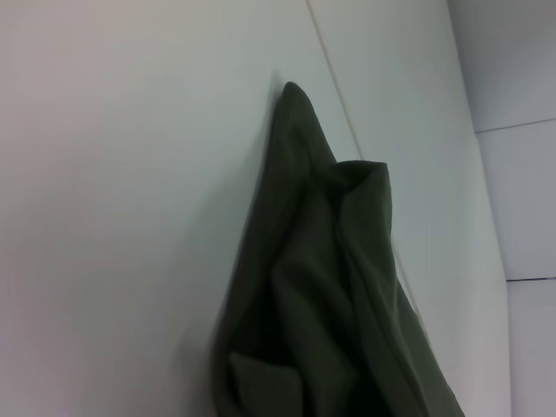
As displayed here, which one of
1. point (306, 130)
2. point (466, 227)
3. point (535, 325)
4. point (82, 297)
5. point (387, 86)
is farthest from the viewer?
point (535, 325)

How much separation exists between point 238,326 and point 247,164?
0.220 ft

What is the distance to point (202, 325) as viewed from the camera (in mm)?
178

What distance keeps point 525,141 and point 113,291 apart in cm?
94.1

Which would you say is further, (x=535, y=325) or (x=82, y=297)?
(x=535, y=325)

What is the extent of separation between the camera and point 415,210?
474 mm

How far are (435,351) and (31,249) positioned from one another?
1.388 ft

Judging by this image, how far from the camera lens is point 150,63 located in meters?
0.170

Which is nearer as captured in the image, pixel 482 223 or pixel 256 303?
pixel 256 303

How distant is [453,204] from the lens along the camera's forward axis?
0.654 meters

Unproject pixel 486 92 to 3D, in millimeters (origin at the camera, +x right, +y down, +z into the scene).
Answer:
(360, -201, 897)

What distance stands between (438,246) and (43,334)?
0.479 meters

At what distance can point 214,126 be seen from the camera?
0.199 m

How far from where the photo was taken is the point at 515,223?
1.060 meters

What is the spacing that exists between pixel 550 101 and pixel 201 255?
870 millimetres

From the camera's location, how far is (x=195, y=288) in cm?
17.6

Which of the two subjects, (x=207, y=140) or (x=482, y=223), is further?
(x=482, y=223)

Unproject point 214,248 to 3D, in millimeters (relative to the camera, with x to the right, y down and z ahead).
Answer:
(-21, 13, 189)

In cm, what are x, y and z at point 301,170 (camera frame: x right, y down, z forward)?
(1.4, -1.9, 24.8)

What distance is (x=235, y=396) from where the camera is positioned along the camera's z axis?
0.588ft

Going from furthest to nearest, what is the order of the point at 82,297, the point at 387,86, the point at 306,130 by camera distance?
the point at 387,86
the point at 306,130
the point at 82,297

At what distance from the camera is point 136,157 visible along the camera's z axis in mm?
159

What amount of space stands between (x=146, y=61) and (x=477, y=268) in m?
0.709
